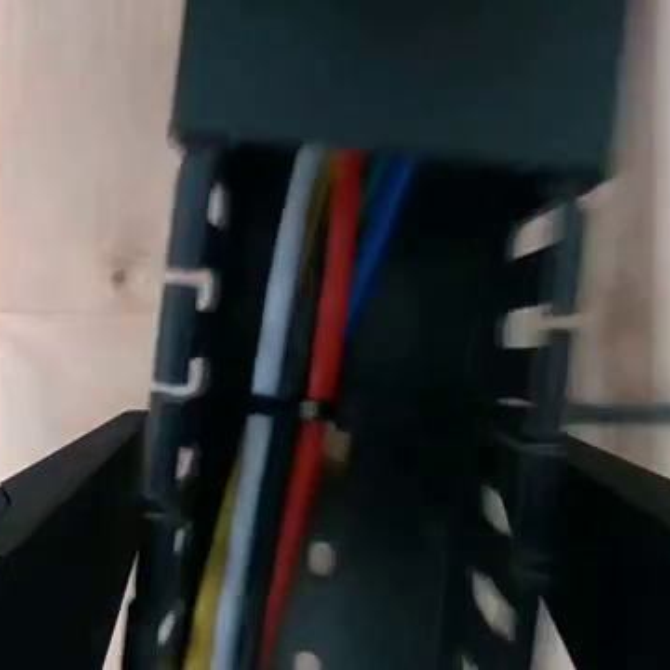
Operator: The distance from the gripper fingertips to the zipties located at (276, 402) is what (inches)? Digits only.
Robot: 0.5
